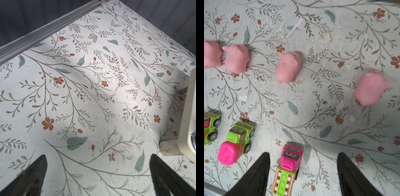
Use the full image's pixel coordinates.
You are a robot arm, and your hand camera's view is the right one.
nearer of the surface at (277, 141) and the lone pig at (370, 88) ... The lone pig at (370, 88).
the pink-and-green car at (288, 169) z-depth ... 14.2 cm.
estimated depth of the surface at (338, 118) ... 16.4 cm.
